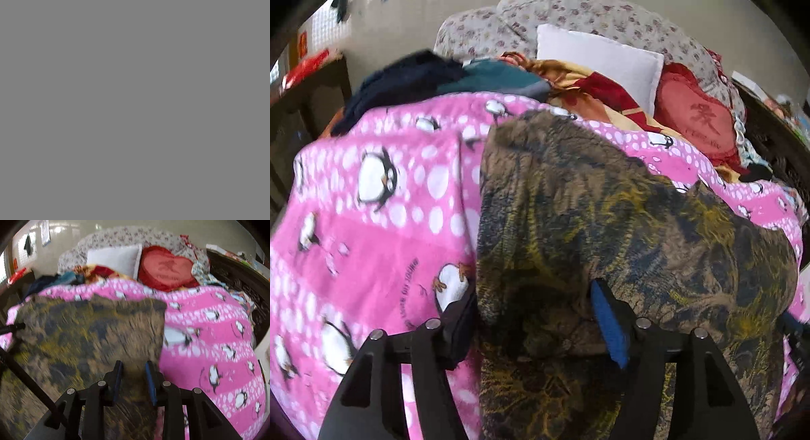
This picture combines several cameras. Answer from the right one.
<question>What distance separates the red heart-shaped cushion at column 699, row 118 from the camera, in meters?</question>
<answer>0.449 meters</answer>
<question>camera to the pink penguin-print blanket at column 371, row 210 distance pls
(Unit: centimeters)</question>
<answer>12.1 centimeters</answer>
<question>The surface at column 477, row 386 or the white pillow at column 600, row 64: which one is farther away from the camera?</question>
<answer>the white pillow at column 600, row 64</answer>
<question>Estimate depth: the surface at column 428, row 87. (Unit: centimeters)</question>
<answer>26.4 centimeters</answer>
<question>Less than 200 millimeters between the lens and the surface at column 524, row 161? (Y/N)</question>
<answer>Y</answer>
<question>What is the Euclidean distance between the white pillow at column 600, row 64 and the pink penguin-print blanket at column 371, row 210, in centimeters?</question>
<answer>61.9 centimeters</answer>
